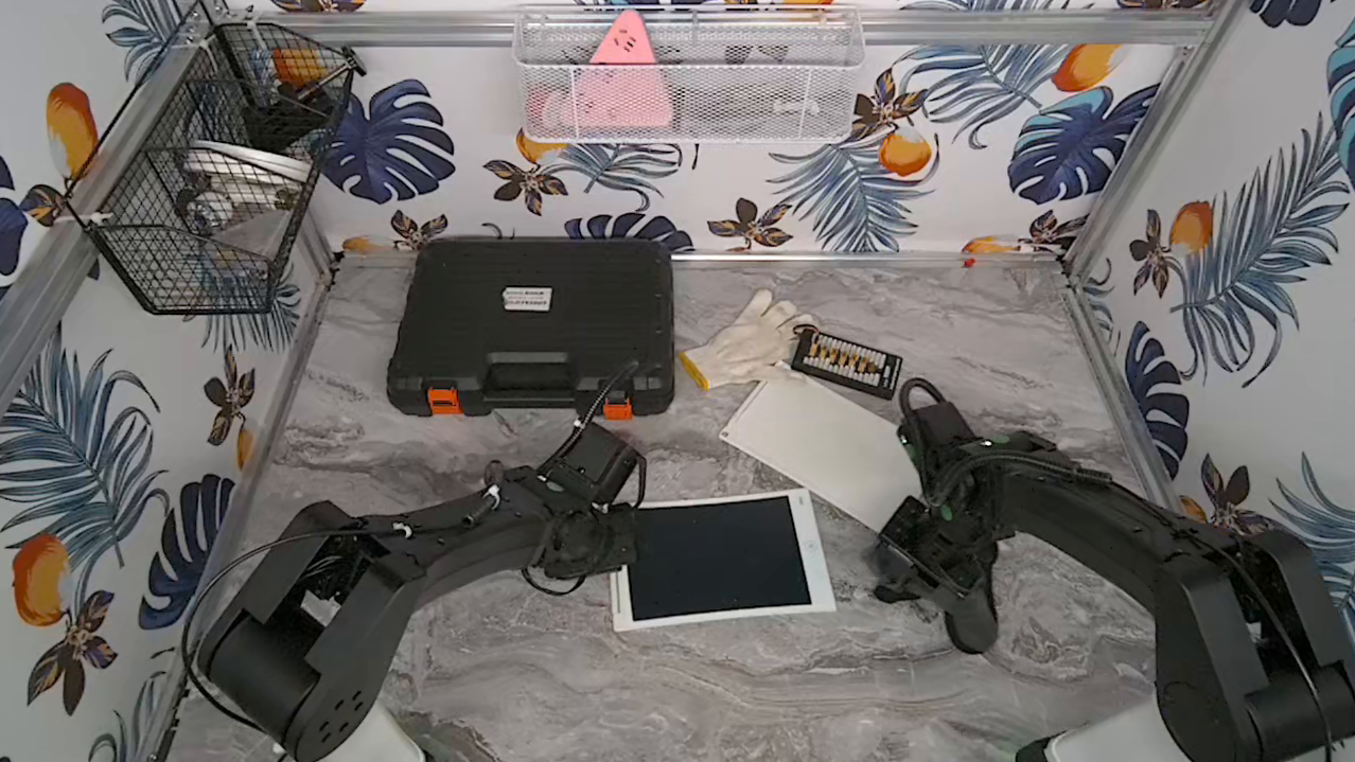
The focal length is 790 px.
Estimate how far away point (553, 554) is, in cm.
67.2
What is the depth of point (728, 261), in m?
1.291
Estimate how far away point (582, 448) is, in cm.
75.3
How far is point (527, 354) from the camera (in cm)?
102.3
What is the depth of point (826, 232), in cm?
125.8
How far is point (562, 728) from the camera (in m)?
0.816
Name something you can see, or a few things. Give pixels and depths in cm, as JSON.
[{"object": "white knit work glove", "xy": [760, 337], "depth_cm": 114.0}, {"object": "black screwdriver bit box", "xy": [873, 371], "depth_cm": 108.8}, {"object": "black plastic tool case", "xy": [500, 328], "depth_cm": 107.7}]
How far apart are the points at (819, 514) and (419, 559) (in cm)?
59.2
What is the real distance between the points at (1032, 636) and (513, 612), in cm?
57.8
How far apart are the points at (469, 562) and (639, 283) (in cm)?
62.1
